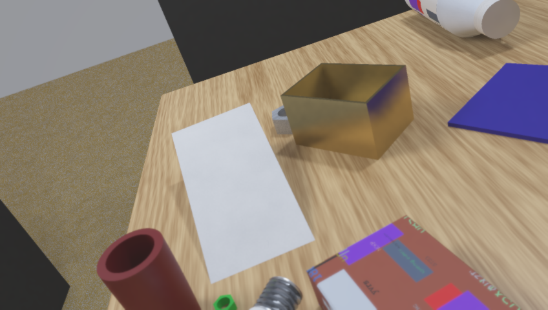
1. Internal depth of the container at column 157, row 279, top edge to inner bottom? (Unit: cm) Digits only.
4.8
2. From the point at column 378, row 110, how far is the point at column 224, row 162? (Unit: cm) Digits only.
10.3
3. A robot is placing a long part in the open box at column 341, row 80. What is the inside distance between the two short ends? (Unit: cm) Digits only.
6.5
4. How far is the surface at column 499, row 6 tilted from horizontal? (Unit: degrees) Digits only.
90
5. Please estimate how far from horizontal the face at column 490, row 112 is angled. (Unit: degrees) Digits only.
0
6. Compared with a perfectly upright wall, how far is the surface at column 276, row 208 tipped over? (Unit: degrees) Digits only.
72
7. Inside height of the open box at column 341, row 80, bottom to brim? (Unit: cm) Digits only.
4.0
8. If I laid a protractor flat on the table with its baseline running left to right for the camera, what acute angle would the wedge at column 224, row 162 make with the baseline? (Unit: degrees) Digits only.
75
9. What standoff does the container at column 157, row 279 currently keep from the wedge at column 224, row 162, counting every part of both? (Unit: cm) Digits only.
1.3
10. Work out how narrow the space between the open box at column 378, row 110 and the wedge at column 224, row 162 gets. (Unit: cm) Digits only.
2.1
